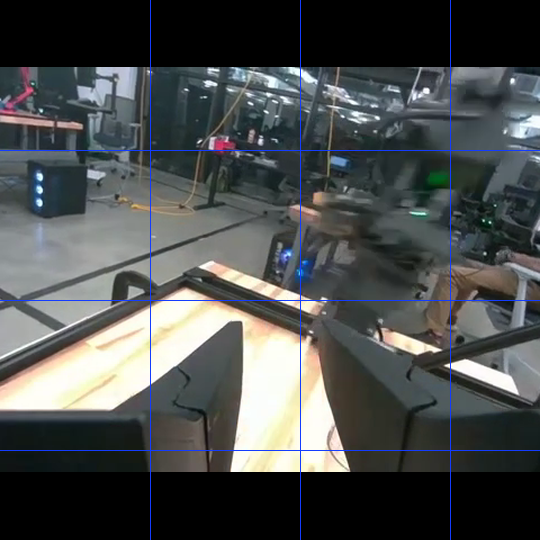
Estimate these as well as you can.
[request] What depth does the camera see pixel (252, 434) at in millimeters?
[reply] approximately 492 mm
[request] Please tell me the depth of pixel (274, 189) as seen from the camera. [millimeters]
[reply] approximately 5349 mm
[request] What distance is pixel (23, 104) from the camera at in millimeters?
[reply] approximately 3264 mm
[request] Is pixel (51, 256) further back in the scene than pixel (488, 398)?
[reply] yes
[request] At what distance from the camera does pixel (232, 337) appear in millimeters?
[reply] approximately 91 mm
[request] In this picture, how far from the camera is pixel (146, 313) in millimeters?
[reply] approximately 707 mm
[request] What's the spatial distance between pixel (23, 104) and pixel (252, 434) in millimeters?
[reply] approximately 3998 mm
